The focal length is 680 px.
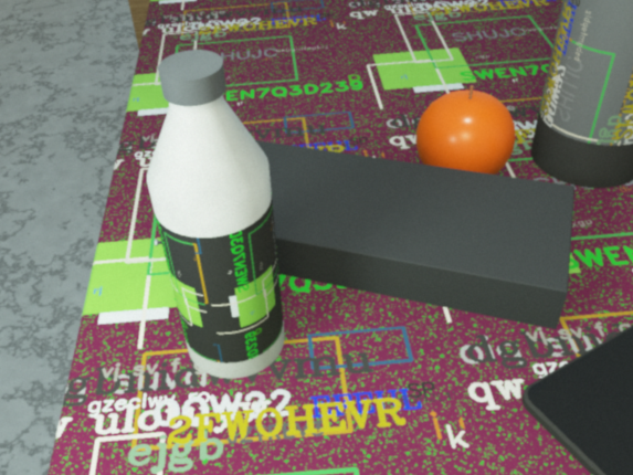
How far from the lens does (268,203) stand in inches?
14.11

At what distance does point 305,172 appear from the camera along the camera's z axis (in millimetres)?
517

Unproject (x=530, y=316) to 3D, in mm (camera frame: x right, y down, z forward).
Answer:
(136, 50, 439)

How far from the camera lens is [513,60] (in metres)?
0.713

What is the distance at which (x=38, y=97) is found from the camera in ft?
8.573

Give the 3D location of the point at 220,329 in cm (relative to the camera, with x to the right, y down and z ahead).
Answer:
(-5.5, 5.3, 38.8)

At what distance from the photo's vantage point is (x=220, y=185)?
0.328 metres

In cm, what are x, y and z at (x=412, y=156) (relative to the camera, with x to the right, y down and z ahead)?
(8.2, -6.9, 59.0)

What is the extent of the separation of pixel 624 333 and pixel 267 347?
0.219 metres

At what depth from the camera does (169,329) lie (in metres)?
0.449

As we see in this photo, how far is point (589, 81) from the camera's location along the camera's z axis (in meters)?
0.499

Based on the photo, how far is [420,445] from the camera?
1.247 ft

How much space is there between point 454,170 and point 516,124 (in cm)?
14.3

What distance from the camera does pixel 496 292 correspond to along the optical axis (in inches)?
17.11

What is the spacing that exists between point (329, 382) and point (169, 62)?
0.689 feet
